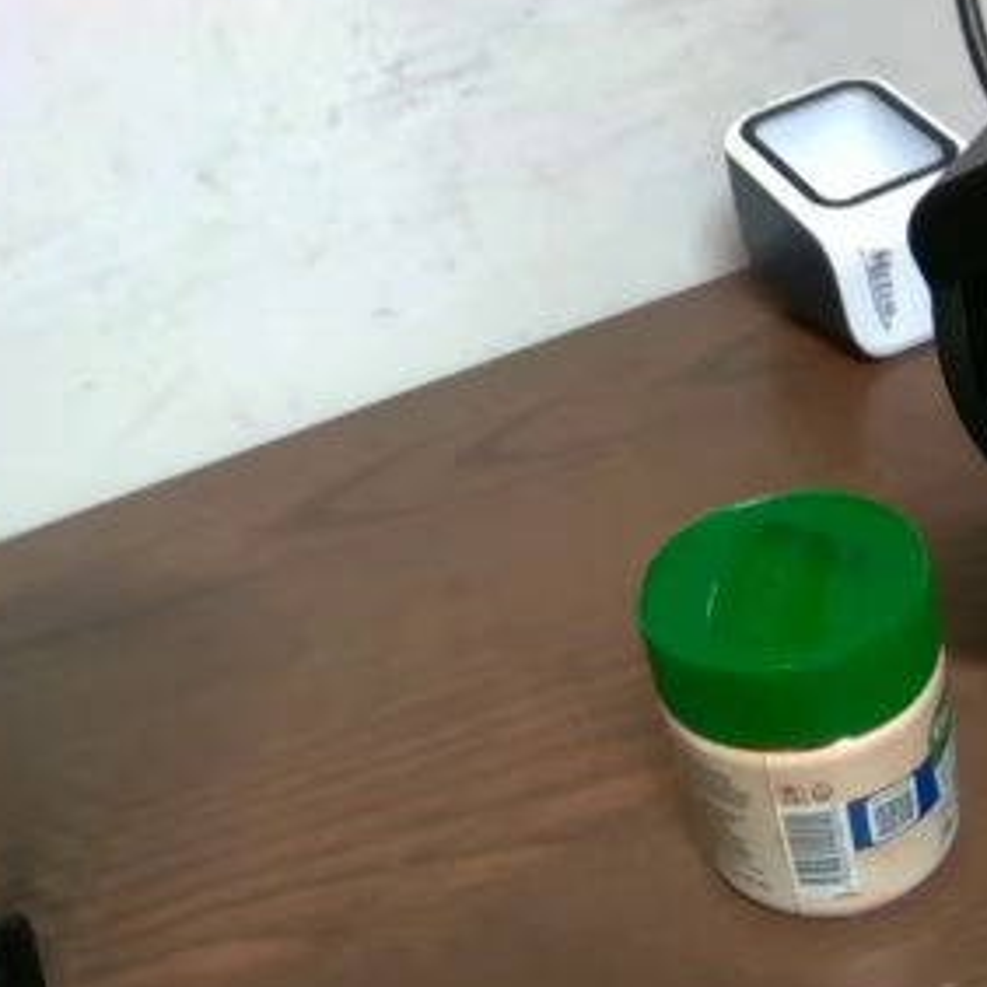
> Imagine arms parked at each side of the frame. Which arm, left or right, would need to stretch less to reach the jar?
Right
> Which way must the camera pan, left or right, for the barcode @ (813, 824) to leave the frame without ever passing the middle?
Left
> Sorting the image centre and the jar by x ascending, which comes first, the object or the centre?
The centre
